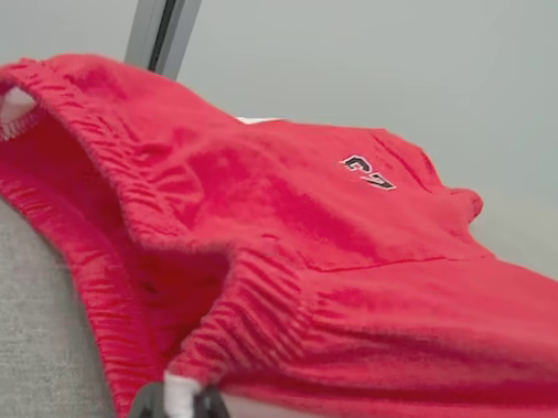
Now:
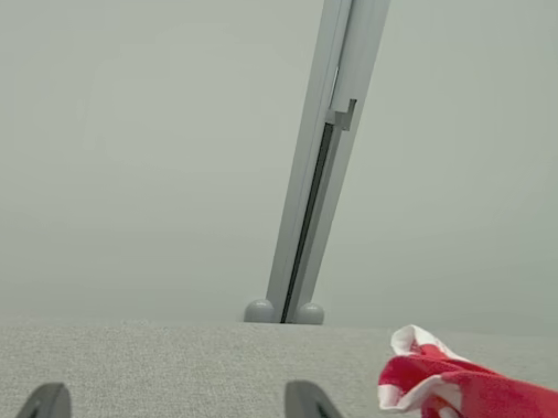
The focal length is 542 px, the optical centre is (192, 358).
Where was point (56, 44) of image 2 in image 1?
out of view
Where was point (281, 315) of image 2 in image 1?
hidden
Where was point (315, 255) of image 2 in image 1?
[178, 55]
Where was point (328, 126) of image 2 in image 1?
out of view
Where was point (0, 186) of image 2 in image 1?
out of view
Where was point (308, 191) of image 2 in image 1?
out of view
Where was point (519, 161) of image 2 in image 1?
out of view
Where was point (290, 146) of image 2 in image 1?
out of view
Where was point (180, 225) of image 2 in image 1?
out of view
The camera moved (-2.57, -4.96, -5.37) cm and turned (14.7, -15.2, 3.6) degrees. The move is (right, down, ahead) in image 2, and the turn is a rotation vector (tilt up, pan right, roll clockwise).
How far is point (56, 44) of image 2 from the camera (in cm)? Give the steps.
Match in image 1: out of view, so can't triangulate
Depth ~ 57.8 cm
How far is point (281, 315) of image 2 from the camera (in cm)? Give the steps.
Match in image 1: hidden, so can't triangulate
Depth ~ 80.2 cm
